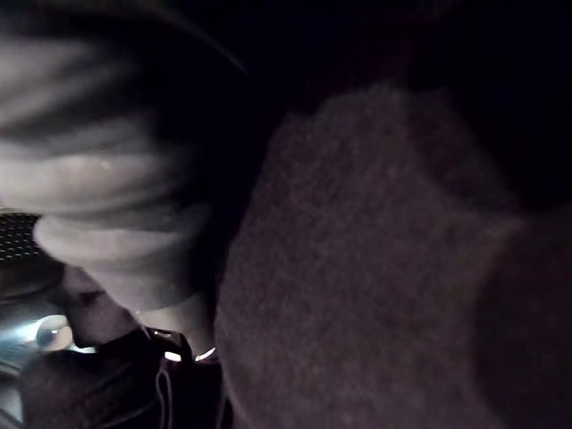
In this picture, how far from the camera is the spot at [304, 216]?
approximately 2.4 inches
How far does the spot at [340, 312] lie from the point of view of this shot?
approximately 2.1 inches
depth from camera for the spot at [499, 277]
approximately 1.6 inches
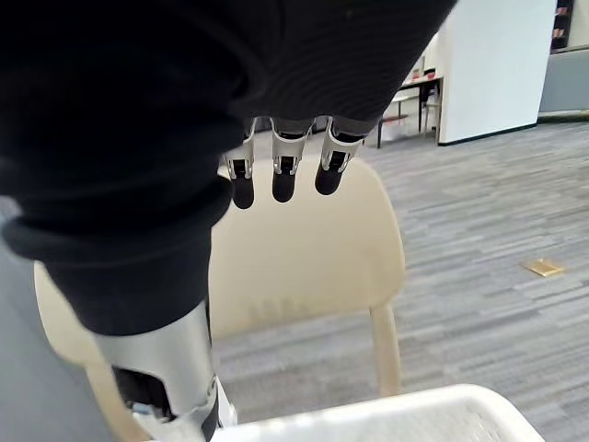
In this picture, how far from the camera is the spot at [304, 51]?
approximately 2.1 inches
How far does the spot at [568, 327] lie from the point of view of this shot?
approximately 32.8 inches
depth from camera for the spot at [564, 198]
approximately 57.3 inches
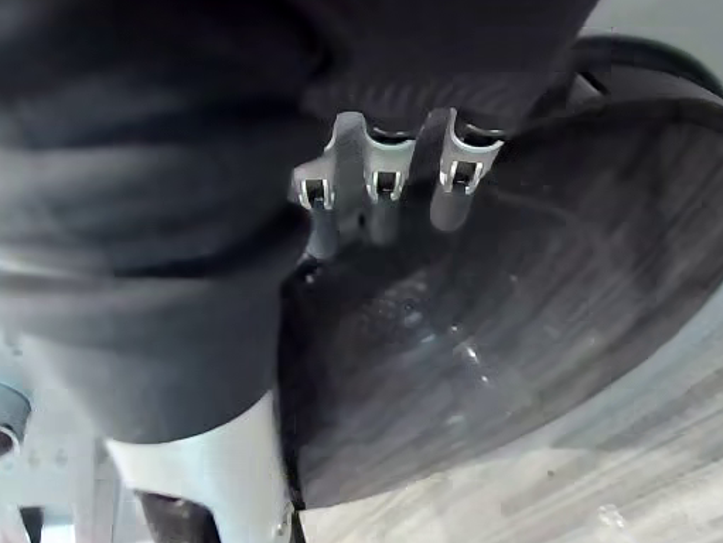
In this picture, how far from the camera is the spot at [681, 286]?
approximately 12.5 inches
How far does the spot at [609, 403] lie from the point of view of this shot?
approximately 24.9 inches
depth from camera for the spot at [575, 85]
approximately 6.9 inches
